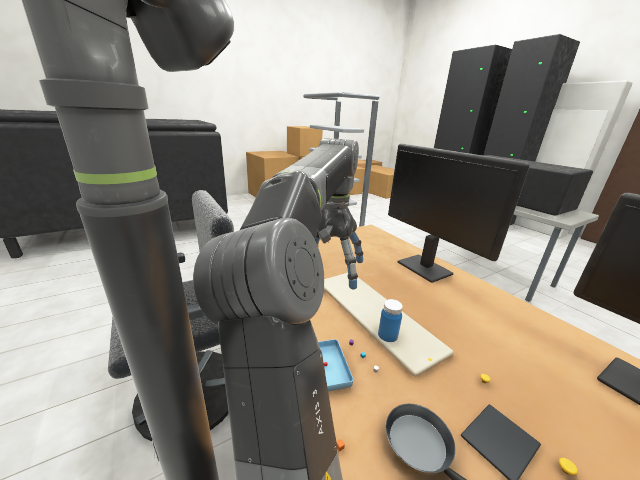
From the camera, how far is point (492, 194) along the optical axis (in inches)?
41.33

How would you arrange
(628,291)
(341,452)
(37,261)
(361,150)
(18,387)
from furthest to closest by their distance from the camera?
(361,150) → (37,261) → (18,387) → (628,291) → (341,452)

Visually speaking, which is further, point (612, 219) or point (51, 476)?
point (51, 476)

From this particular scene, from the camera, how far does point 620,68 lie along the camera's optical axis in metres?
3.37

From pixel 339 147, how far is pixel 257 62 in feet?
16.34

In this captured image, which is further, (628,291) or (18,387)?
(18,387)

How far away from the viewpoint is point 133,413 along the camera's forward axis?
4.662 feet

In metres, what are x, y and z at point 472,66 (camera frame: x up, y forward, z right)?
(2.449, 4.007, 2.153)

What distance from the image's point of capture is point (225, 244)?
0.26 metres

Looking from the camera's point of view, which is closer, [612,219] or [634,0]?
[612,219]

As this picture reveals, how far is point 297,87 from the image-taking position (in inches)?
198.71

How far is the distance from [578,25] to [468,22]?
1643mm

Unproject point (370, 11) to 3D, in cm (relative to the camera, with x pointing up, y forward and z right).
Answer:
(419.6, 521.3, 92.7)

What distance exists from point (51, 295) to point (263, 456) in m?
2.98

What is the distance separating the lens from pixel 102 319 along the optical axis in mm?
2070

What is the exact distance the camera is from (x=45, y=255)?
2.88m

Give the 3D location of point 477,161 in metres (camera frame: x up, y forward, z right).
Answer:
(0.299, 1.080, 0.599)

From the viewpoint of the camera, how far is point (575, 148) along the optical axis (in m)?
3.55

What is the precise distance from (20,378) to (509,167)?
8.681 ft

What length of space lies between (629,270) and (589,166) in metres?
3.78

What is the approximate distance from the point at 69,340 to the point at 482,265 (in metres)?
3.65

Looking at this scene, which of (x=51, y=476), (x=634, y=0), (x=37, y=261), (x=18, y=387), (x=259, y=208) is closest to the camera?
(x=259, y=208)

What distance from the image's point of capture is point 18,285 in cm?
240.2
